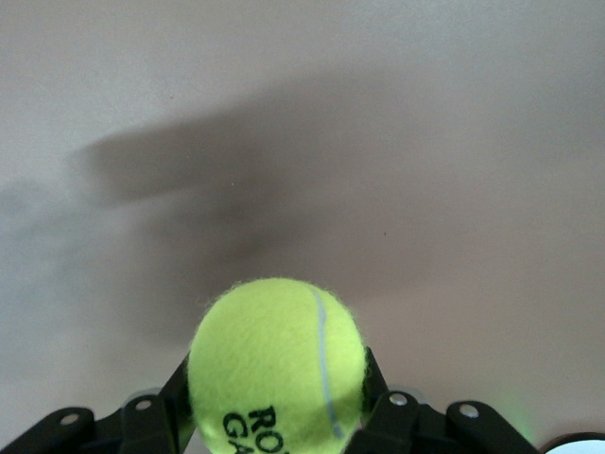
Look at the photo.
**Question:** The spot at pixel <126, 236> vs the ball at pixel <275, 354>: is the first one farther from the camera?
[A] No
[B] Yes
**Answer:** [B] Yes

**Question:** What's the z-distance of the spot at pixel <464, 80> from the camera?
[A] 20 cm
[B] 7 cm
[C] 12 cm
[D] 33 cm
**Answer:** [D] 33 cm

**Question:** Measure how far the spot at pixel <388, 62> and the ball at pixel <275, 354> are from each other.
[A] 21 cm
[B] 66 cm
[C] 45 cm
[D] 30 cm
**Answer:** [D] 30 cm

